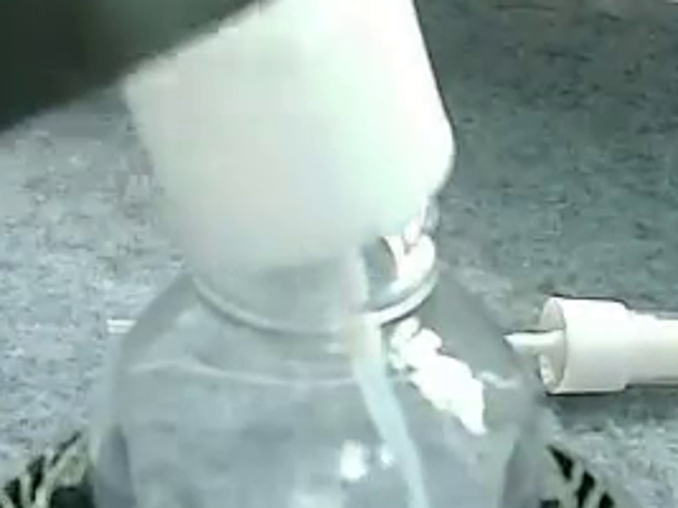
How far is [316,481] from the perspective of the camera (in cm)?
9.6

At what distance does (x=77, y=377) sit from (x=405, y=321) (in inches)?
8.01

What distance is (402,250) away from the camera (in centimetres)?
9.3

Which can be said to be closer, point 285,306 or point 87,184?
point 285,306

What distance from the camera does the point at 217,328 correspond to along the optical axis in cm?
9.5

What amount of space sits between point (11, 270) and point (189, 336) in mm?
230

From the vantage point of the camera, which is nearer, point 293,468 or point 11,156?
point 293,468

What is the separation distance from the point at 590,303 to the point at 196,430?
19.6cm

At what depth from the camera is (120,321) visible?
0.299 metres

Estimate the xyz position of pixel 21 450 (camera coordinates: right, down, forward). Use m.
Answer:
(-0.074, 0.046, 0.264)

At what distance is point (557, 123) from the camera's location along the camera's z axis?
37.9cm

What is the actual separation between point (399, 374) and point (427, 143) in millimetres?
19

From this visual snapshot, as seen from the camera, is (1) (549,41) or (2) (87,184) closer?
(2) (87,184)

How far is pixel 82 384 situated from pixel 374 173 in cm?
21.0

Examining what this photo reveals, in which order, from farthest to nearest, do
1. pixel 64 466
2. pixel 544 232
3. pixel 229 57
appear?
pixel 544 232 → pixel 64 466 → pixel 229 57

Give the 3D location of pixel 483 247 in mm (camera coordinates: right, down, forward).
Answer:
(41, -2, 328)

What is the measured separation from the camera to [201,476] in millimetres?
99

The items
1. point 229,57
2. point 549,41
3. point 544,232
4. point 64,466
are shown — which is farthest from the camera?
point 549,41

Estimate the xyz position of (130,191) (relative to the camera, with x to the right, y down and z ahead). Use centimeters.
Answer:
(-6.3, -1.9, 34.6)

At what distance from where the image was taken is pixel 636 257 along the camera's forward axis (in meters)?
0.327

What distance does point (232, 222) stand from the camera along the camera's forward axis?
0.286 ft

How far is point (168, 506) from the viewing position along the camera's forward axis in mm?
102

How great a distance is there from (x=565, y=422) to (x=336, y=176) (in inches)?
8.06
